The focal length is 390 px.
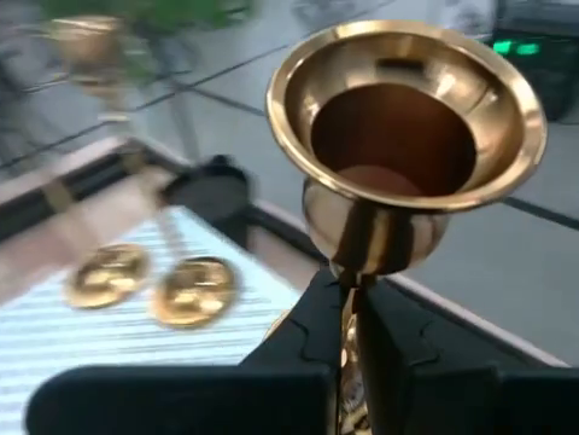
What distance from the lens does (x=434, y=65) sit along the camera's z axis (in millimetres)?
88

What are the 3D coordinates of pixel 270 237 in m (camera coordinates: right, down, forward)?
(-0.024, 0.026, 0.516)

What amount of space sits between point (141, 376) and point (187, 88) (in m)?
3.421

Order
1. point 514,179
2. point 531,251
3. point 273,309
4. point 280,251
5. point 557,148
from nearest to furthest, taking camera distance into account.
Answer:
point 514,179, point 273,309, point 280,251, point 531,251, point 557,148

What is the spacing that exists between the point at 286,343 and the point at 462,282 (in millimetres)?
1685

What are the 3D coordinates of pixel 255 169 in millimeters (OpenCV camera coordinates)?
(-194, -273, 2267)

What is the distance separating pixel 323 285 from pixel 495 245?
1.851 meters

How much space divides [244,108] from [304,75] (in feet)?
9.456

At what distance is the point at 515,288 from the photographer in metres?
1.523

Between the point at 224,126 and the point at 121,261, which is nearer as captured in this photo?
the point at 121,261

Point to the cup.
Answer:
(408, 115)

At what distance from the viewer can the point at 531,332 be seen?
4.487ft

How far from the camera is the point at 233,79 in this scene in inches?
127.37

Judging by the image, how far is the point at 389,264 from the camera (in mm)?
84

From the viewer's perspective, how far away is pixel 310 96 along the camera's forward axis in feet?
0.287

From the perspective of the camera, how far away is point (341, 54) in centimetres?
8.8

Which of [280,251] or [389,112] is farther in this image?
[280,251]

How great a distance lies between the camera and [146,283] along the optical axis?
30.9cm
